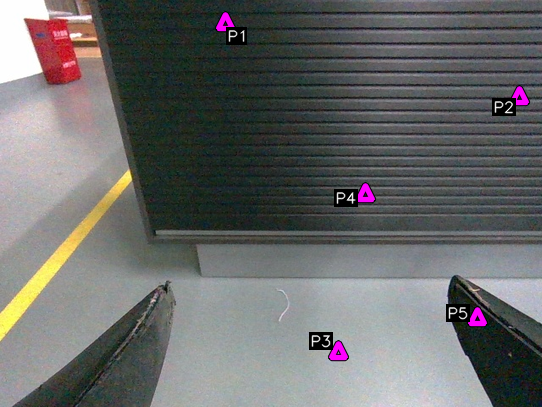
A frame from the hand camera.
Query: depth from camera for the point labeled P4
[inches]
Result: 28.1
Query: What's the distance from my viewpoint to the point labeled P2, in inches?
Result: 24.4
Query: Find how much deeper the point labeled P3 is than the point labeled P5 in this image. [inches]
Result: 24.9
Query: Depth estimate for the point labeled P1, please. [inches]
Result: 22.6
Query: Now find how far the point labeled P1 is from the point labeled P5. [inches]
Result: 24.3
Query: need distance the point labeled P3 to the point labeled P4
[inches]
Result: 13.3
